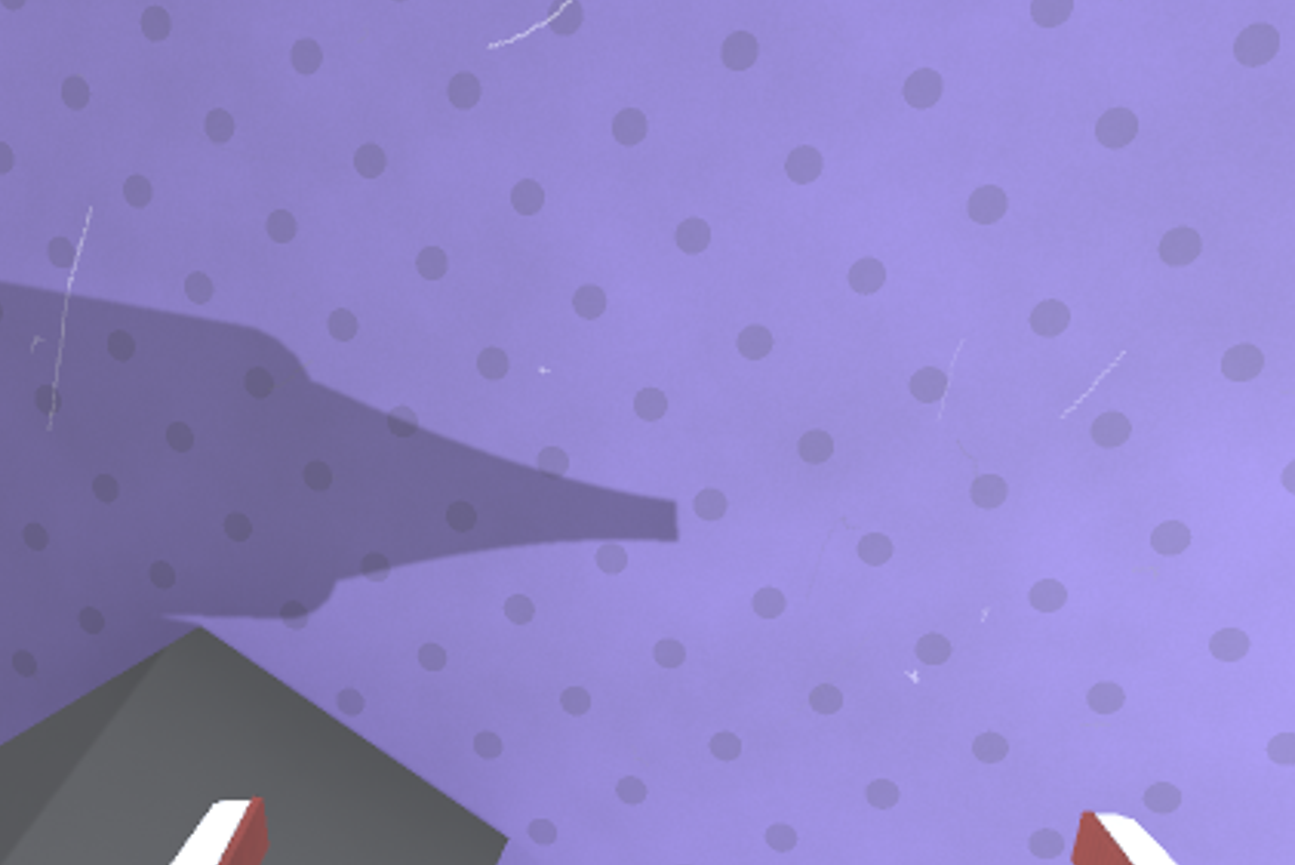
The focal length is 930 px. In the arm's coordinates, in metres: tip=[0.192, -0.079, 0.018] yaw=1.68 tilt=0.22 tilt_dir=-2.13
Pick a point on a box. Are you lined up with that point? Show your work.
Box: pixel (81, 841)
Going straight down, the gripper lands at: (708, 587)
Error right in the image ~ -0.093 m
Error up in the image ~ -0.028 m
Image right, in the arm's axes = (cos(yaw), sin(yaw)) = (cos(1.68), sin(1.68)) = (-0.109, 0.994)
Image up, in the arm's axes = (-sin(yaw), cos(yaw)) = (-0.994, -0.109)
Move = error right * image right + error up * image up = -0.093 * (-0.109, 0.994) + (-0.028) * (-0.994, -0.109) = (0.038, -0.089) m
Goal = tip + move = (0.192, -0.079) + (0.038, -0.089) = (0.230, -0.168) m
Length of the move = sqrt(0.038**2 + (-0.089)**2) = 0.097 m
Lined up (within 0.02 m)? 0.097 >= 0.02, so no
